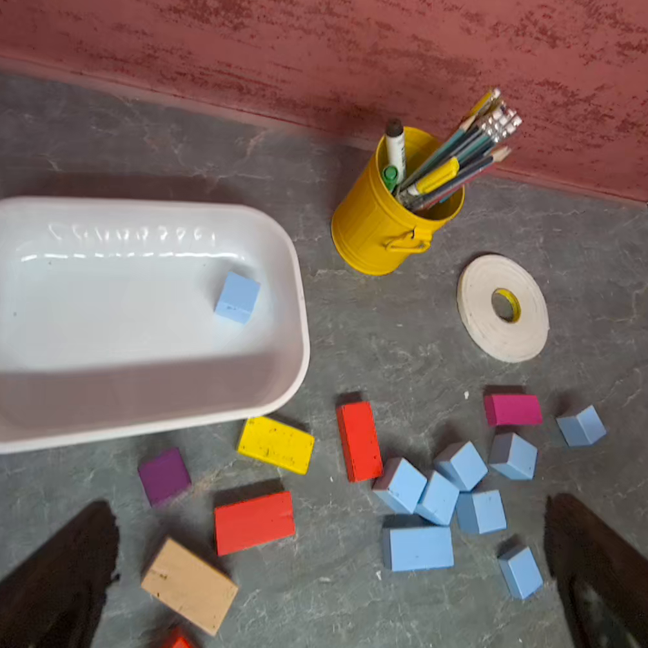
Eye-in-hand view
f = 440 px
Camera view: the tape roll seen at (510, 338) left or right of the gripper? Right
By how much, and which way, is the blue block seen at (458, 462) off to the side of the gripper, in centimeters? Right by 11.6 cm
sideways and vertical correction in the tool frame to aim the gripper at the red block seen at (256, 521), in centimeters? Left by 5.7 cm; down by 22.1 cm
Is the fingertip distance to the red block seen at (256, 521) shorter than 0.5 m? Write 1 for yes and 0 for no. 1
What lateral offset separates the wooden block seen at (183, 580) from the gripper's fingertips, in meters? Left by 0.098 m
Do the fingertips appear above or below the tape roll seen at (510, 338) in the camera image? Below
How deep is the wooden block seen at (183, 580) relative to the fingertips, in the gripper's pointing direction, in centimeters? 11.0 cm
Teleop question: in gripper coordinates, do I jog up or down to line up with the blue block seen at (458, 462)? Down
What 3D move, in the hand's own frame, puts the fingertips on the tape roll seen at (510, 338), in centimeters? Right by 20.5 cm; down by 19.9 cm; forward by 34.8 cm
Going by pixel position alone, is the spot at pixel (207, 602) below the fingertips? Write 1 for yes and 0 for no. 1
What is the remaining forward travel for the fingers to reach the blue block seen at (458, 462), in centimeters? 21.6 cm
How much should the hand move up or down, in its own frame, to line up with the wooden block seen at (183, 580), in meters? Down by 0.215 m
